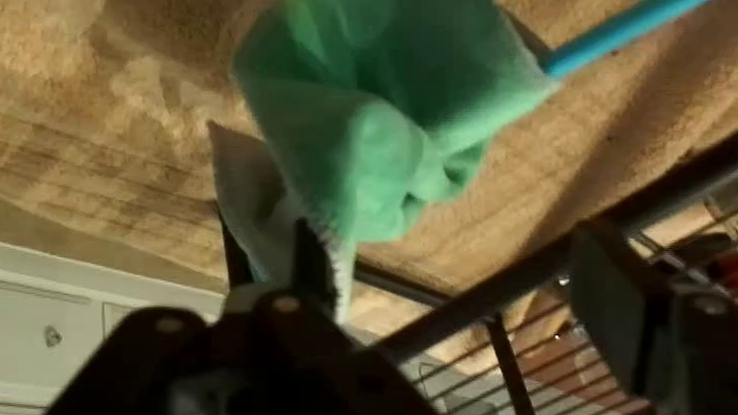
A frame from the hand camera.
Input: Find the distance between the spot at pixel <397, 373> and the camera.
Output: 10 cm.
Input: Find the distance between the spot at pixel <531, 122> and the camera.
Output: 45 cm.
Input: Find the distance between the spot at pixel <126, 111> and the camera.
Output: 36 cm.
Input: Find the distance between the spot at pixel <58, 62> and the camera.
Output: 32 cm.
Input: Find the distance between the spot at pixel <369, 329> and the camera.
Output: 63 cm.
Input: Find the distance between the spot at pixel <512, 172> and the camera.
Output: 49 cm.
